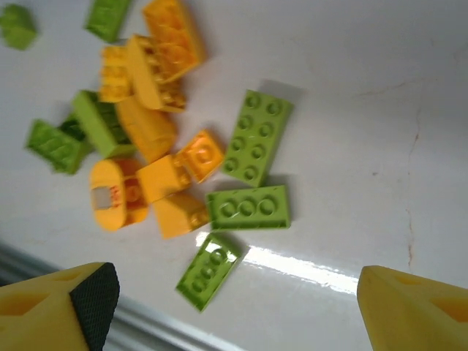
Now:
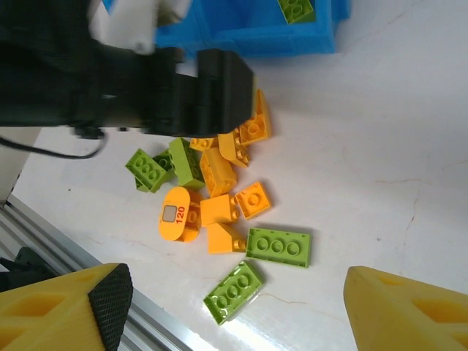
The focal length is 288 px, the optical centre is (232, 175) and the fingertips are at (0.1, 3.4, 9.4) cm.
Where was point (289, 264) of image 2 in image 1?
[267, 227]
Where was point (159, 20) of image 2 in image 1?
out of view
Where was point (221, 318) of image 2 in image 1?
[202, 303]
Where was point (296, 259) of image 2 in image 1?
[274, 219]
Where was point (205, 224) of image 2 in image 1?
[151, 200]
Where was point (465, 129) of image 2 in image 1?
out of view
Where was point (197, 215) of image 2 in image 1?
[139, 189]
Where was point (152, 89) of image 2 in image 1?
out of view
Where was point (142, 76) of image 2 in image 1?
out of view
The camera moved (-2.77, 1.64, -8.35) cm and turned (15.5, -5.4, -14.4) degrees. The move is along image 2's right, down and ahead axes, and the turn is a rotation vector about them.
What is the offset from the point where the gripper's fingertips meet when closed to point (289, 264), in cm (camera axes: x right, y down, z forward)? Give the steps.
Same point in image 1: (267, 227)
Lens distortion: small
With the camera's turn undone = (267, 227) rotated by (-15.5, 5.4, 14.4) degrees = (273, 326)
Parallax in y = 326 − 264 = 62 px
Pixels from centre = 326 − 175 = 151 px
Depth = (focal length × move down − pixels from centre × move ahead) / parallax = (288 × 1.64 − 151 × (-8.35)) / 62 = (472.32 − (-1260.85)) / 62 = 1733.17 / 62 = 28.0 cm
Right of the camera = (x − centre x) × depth / focal length = (289 − 232) × 28.0 / 288 = 5.5 cm
Down from the camera = (y − centre y) × depth / focal length = (264 − 175) × 28.0 / 288 = 8.7 cm
From the fingertips = (right, down, depth) − fingertips = (5.5, 8.7, 28.0) − (0.1, 3.4, 9.4) = (5.4, 5.3, 18.6) cm
Would closing now pinch that exact spot? no
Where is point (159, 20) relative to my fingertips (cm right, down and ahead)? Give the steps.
Same point in image 1: out of view, so can't triangulate
Depth ≈ 21.6 cm
Right of the camera = (x − centre x) × depth / focal length = (159 − 232) × 21.6 / 288 = -5.5 cm
Down from the camera = (y − centre y) × depth / focal length = (20 − 175) × 21.6 / 288 = -11.6 cm
From the fingertips = (right, down, depth) − fingertips = (-5.5, -11.6, 21.6) − (0.1, 3.4, 9.4) = (-5.6, -15.0, 12.2) cm
Would closing now pinch that exact spot? no
